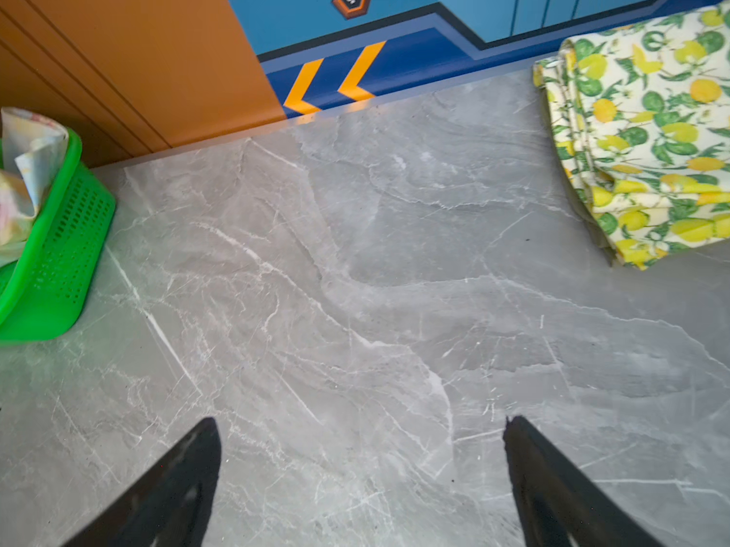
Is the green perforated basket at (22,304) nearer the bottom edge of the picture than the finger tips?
No.
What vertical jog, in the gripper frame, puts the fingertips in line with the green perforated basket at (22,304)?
It's 10.7 centimeters down.
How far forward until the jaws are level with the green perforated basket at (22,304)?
Still 21.0 centimeters.
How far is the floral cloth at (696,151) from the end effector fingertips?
35.4 centimeters.
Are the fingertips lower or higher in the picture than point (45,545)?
In the picture, the fingertips appear higher than point (45,545).
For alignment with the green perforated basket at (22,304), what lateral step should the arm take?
35.1 centimeters left, roughly.
